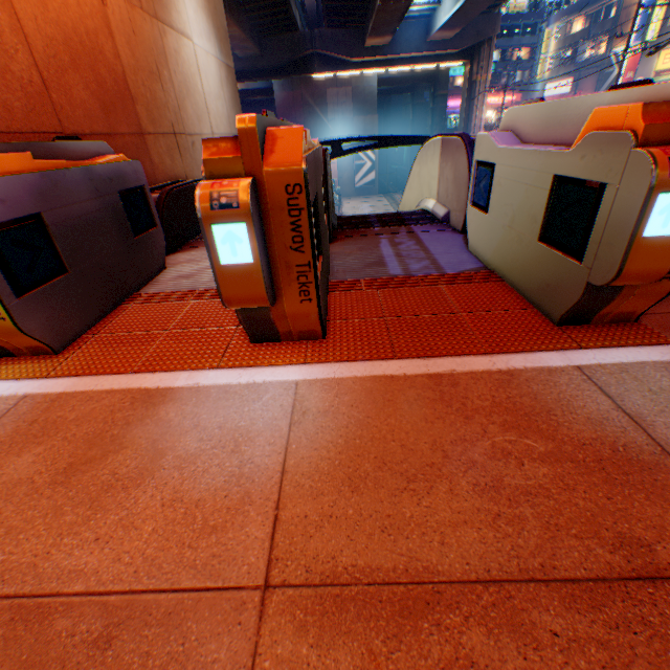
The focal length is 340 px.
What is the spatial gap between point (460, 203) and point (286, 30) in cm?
3524

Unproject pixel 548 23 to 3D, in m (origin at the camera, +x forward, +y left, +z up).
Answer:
(44.78, -28.48, 41.63)

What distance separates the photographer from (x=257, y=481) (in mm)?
1304

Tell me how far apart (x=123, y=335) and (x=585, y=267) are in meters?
2.95

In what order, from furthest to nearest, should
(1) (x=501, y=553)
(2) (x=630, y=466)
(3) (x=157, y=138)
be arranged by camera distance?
(3) (x=157, y=138)
(2) (x=630, y=466)
(1) (x=501, y=553)

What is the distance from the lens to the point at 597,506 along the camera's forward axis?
44.5 inches

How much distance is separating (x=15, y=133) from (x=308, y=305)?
2.96 meters

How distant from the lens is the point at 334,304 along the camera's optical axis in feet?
8.54

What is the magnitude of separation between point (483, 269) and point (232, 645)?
9.90 ft

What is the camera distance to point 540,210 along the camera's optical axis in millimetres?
2186

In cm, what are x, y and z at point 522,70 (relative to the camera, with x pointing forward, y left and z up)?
(5631, -3159, 4443)

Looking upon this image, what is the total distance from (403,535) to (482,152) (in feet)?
10.5

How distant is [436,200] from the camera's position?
4.96 metres

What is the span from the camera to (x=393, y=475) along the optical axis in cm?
128

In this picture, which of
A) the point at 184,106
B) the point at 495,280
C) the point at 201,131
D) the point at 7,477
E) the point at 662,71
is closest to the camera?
the point at 7,477

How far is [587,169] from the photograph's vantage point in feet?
5.75

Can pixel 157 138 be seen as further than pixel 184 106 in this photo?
No

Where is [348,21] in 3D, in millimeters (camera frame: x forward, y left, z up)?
(28156, -1100, 26352)

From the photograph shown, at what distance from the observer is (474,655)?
83 cm

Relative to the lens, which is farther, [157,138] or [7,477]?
[157,138]

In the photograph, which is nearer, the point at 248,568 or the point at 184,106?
the point at 248,568

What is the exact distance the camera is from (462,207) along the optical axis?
3.92 meters

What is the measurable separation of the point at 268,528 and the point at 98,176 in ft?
9.77
